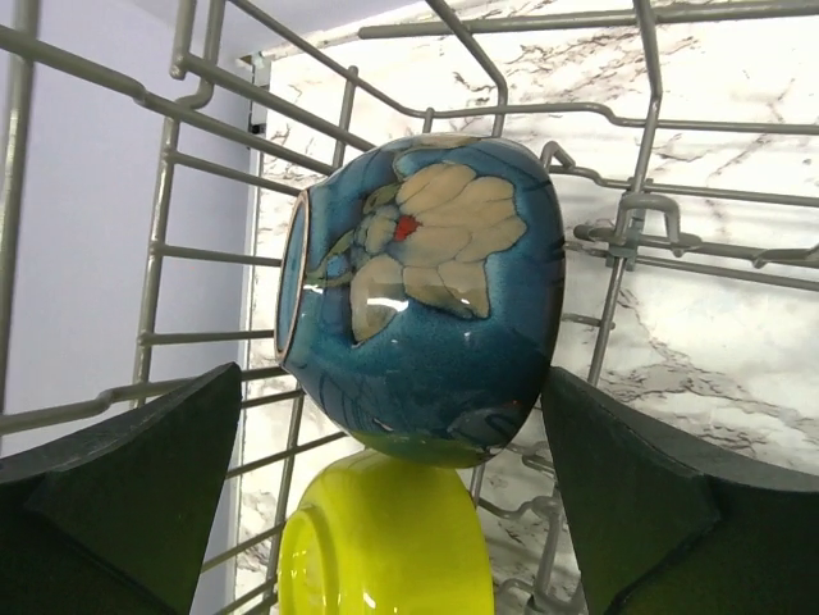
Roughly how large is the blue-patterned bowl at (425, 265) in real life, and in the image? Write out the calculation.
Physical size: about 8.9 cm
Edge pixels: (399, 456), (441, 135)
Size in pixels = sqrt((441 - 399)^2 + (456 - 135)^2) = 324 px
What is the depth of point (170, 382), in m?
0.171
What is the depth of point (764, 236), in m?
0.216
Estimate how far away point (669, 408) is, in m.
0.233
